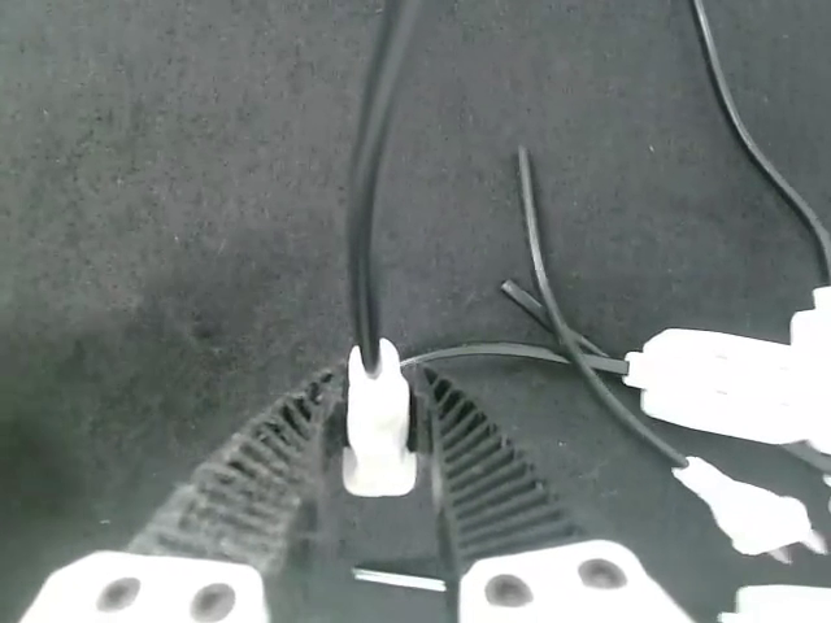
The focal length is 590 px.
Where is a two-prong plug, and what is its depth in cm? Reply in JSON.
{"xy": [379, 448], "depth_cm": 12.0}
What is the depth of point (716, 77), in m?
0.213
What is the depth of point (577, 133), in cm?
21.2
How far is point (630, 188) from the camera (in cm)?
21.1
